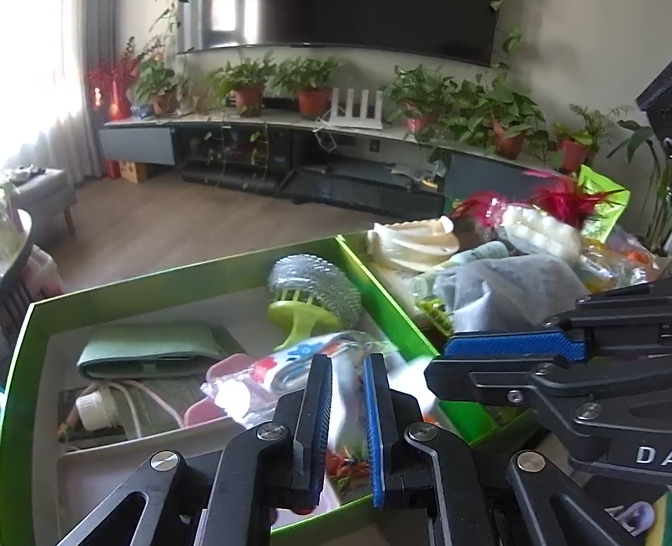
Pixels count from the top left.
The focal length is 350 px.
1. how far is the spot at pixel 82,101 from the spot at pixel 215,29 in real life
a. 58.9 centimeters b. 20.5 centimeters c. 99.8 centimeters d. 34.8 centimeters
c
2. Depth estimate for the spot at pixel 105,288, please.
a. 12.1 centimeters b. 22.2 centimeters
b
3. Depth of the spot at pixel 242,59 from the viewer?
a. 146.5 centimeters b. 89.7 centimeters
a
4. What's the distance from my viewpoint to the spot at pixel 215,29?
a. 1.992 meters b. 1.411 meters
b
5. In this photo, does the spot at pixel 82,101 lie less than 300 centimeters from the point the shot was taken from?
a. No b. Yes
b
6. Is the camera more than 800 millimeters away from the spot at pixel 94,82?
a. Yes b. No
a
